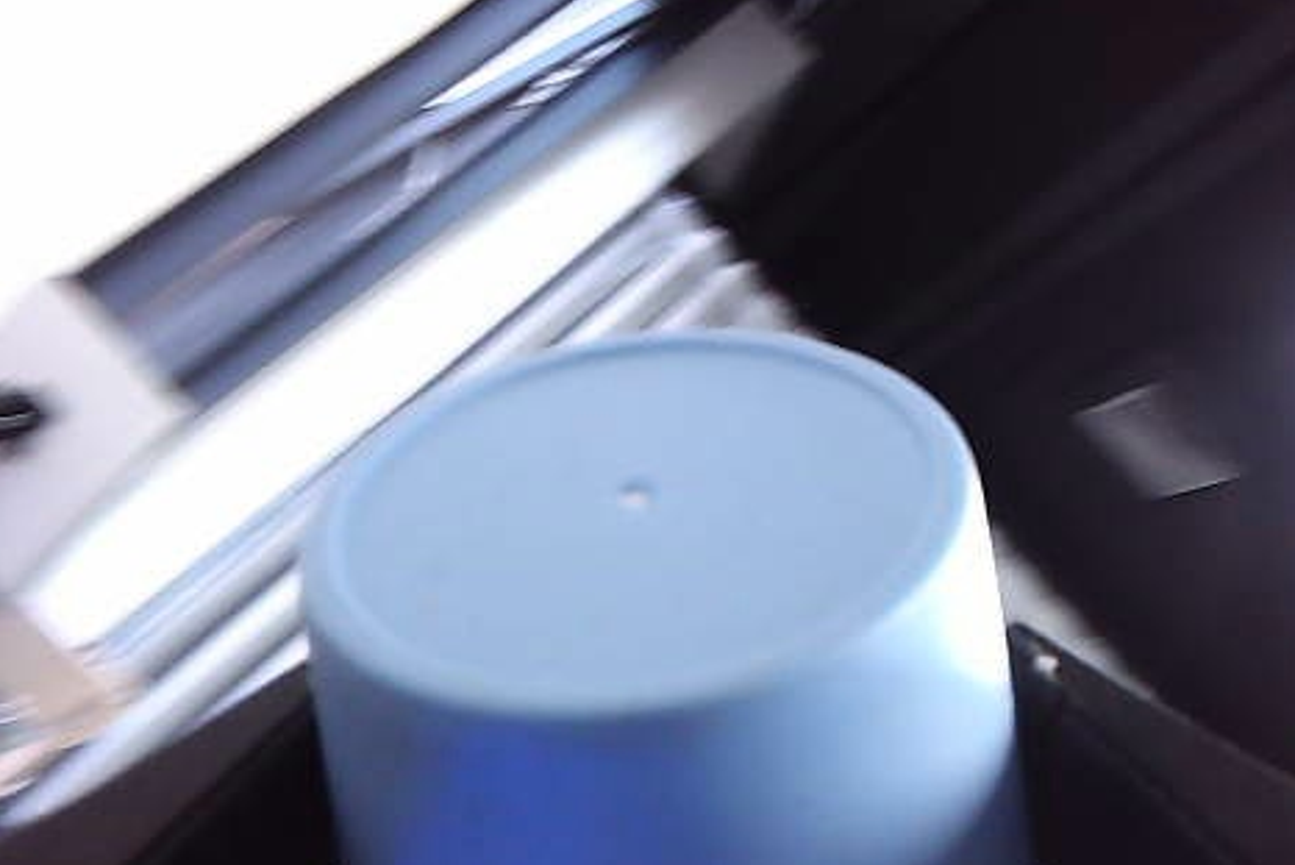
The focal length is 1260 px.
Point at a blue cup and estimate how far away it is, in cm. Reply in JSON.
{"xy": [665, 699], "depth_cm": 8.6}
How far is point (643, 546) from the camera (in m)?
0.097
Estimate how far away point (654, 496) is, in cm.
10.2
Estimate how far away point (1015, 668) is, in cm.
12.2
